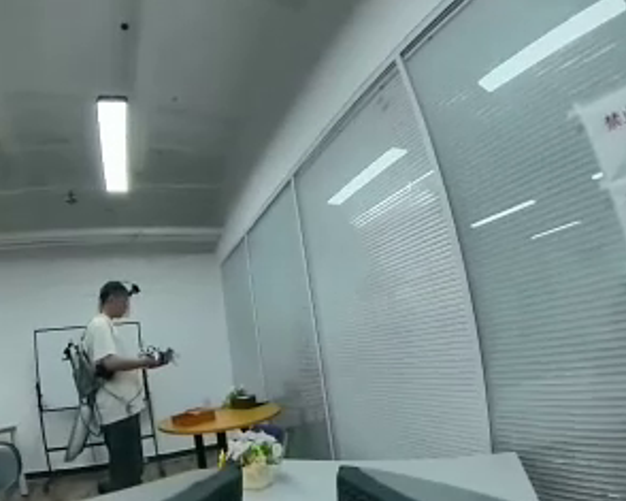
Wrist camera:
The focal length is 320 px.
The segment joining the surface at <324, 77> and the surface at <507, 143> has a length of 143 centimetres.
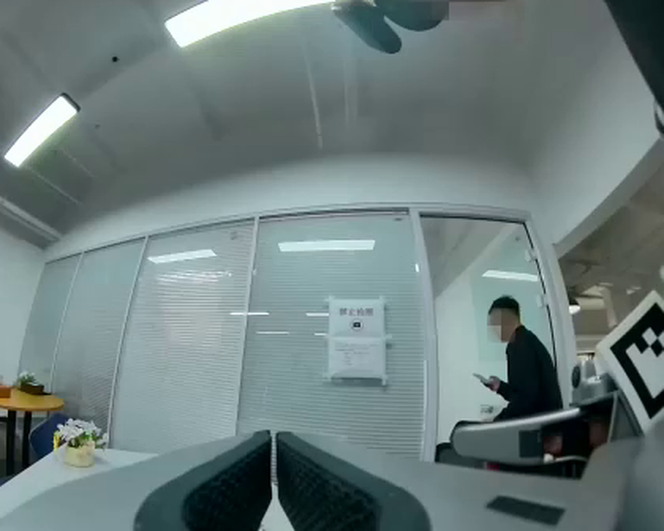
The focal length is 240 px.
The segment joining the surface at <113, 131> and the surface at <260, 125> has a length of 195 centimetres.
